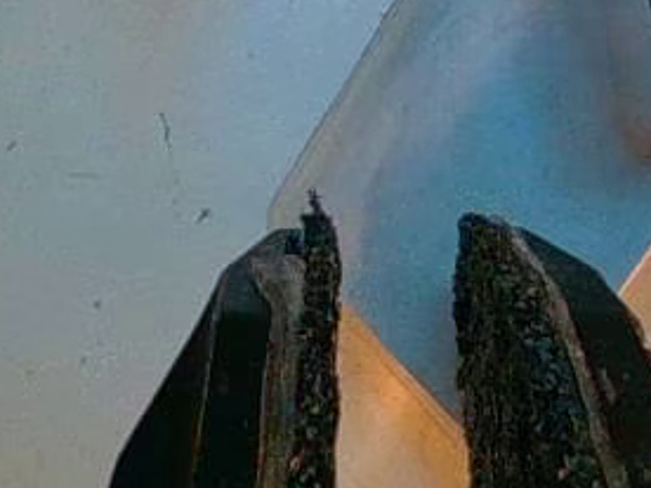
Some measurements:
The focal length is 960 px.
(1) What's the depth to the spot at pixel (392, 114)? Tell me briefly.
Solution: The spot at pixel (392, 114) appears at a camera distance of 0.138 meters.
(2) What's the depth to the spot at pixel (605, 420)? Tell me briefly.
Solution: The spot at pixel (605, 420) appears at a camera distance of 0.076 meters.
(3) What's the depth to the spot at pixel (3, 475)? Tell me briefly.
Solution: The spot at pixel (3, 475) appears at a camera distance of 0.177 meters.
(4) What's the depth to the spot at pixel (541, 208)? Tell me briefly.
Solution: The spot at pixel (541, 208) appears at a camera distance of 0.117 meters.
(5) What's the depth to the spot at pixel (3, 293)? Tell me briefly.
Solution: The spot at pixel (3, 293) appears at a camera distance of 0.168 meters.
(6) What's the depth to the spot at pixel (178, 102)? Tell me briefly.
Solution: The spot at pixel (178, 102) appears at a camera distance of 0.153 meters.
